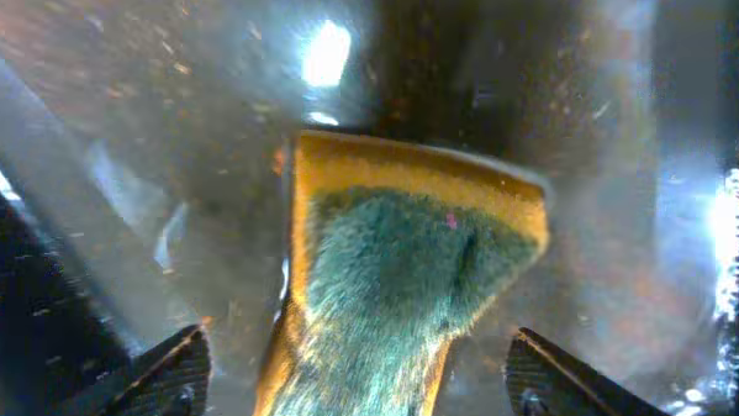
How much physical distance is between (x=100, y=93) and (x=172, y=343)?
59mm

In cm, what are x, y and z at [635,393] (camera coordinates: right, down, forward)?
(8.3, 5.8, 12.8)

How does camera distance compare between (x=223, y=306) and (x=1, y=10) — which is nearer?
(x=1, y=10)

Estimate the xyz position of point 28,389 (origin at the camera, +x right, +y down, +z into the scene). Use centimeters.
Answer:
(-8.4, 4.5, 9.6)

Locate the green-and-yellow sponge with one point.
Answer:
[411, 252]

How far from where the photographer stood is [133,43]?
84 millimetres

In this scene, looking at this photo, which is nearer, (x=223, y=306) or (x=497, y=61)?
(x=497, y=61)

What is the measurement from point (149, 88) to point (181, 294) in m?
0.059

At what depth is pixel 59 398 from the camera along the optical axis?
0.102 metres

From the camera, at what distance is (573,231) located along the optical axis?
102mm

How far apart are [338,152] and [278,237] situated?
0.030 meters

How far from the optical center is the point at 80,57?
0.085 meters

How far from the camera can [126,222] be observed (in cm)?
10.5

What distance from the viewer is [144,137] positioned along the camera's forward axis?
0.308ft

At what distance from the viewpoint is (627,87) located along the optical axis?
0.086m

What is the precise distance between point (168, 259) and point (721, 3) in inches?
5.47

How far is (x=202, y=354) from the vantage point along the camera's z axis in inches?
3.63
